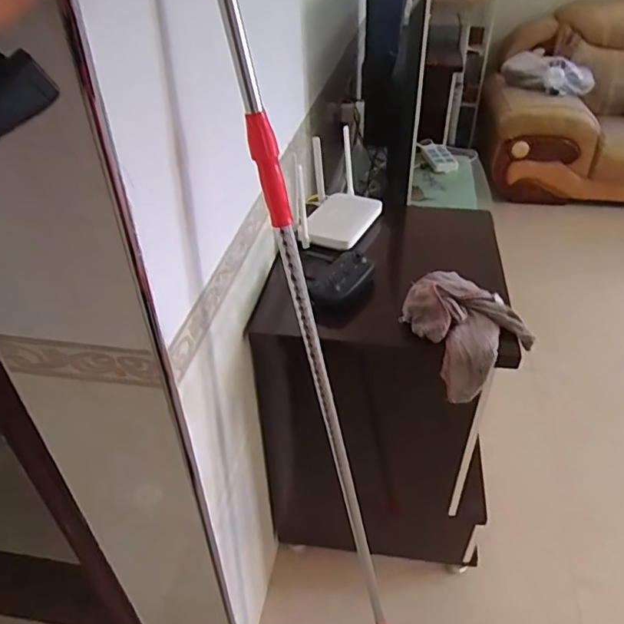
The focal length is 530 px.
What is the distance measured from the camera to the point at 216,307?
73.5 centimetres

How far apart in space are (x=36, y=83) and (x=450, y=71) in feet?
7.82

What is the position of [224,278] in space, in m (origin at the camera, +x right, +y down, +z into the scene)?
(-0.126, -0.047, 0.769)

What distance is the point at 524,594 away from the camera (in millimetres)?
1308

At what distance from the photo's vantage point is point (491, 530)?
1.42 m

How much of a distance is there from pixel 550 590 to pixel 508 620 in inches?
6.10

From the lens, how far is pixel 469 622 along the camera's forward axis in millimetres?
1259

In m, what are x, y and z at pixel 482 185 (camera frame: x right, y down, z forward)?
(0.753, -0.557, 2.335)

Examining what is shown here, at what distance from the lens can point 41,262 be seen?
21.46 inches

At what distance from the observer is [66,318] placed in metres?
0.59

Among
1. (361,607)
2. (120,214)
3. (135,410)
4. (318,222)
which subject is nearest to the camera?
(120,214)

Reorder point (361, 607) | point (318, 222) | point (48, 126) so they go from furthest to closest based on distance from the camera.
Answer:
point (361, 607) → point (318, 222) → point (48, 126)

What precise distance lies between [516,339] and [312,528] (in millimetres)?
794

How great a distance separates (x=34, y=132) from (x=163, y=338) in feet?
0.77

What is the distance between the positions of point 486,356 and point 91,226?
0.58m

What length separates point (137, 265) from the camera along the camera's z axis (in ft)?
1.75

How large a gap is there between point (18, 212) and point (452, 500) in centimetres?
97.8

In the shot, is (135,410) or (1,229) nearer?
(1,229)

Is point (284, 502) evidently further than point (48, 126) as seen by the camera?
Yes

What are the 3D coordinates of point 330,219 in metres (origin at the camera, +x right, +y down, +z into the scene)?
(0.040, -0.195, 1.132)

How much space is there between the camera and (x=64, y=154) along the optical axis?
1.504 feet

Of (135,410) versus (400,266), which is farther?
(400,266)

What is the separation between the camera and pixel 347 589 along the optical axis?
126.6 centimetres
